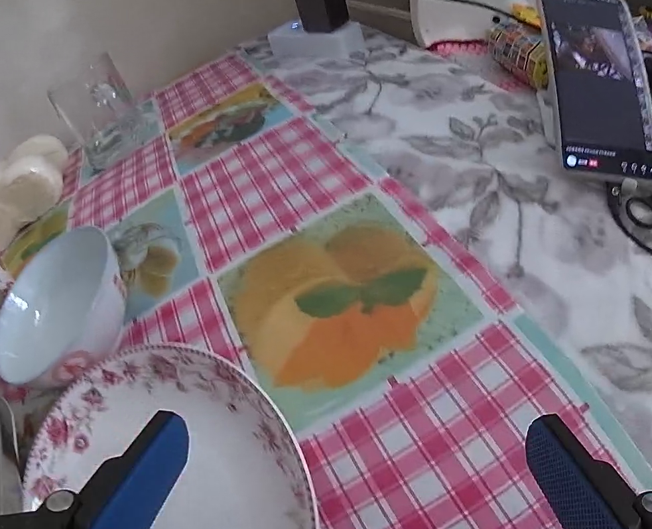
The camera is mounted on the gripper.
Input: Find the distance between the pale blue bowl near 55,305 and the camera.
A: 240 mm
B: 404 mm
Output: A
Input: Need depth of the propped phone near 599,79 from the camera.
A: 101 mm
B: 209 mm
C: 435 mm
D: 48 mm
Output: B
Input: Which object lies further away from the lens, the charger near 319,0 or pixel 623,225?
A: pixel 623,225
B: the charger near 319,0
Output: B
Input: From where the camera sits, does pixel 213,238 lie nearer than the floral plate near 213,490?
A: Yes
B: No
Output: B
